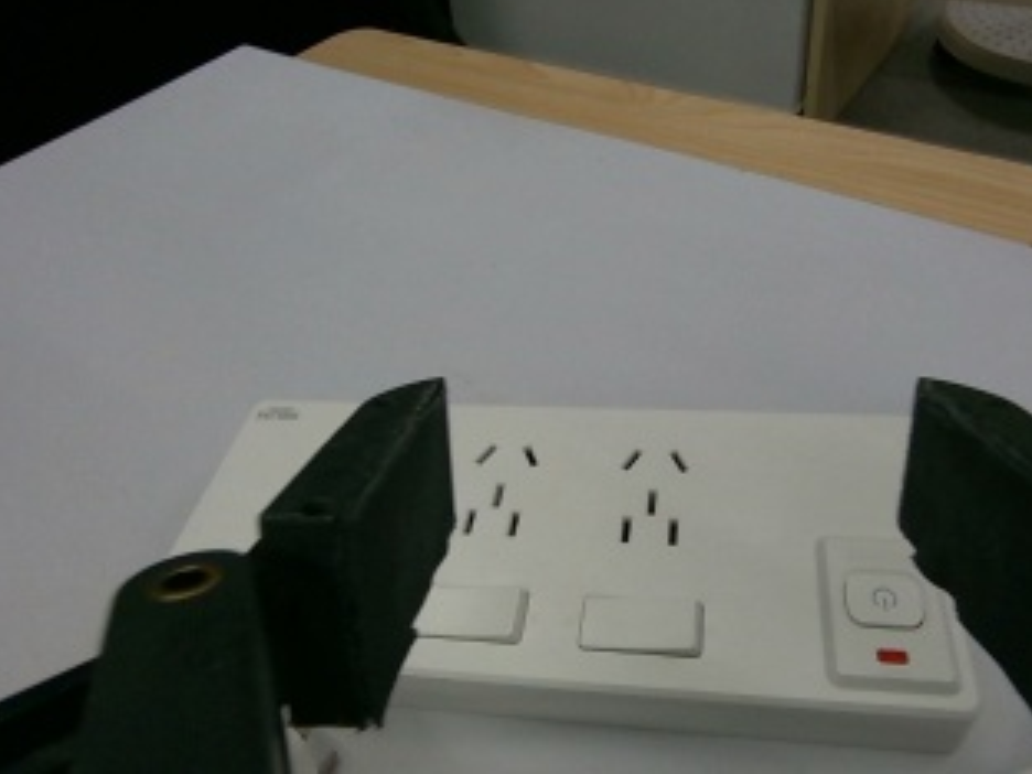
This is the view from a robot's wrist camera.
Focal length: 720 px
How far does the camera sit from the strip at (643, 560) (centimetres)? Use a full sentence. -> In camera coordinates, the strip at (643, 560) has a depth of 18.6 cm.
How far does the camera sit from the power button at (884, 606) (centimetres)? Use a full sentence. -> In camera coordinates, the power button at (884, 606) has a depth of 17.0 cm.
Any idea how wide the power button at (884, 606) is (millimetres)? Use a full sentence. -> A gripper closing on the power button at (884, 606) needs an opening of about 13 mm.
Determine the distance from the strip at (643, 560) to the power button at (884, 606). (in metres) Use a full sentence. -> The distance from the strip at (643, 560) to the power button at (884, 606) is 0.059 m.
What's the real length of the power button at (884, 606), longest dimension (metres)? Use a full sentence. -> From one end to the other, the power button at (884, 606) is roughly 0.018 m.
